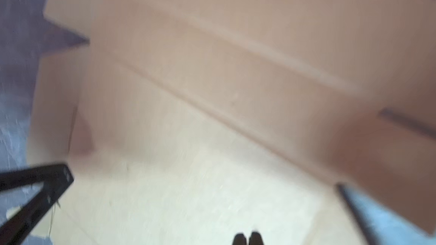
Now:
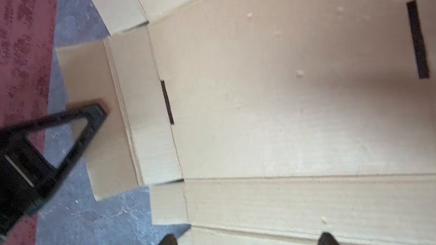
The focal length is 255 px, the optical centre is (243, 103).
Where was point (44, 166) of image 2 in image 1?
moved
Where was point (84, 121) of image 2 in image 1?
moved
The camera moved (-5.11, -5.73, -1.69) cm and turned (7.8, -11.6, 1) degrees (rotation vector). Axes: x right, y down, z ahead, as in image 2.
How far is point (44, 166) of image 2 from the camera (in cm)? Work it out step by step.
Match in image 1: it moved, so can't triangulate
Estimated depth: about 20.6 cm
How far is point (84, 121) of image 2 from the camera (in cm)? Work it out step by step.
Match in image 1: it moved, so can't triangulate
Estimated depth: about 22.5 cm
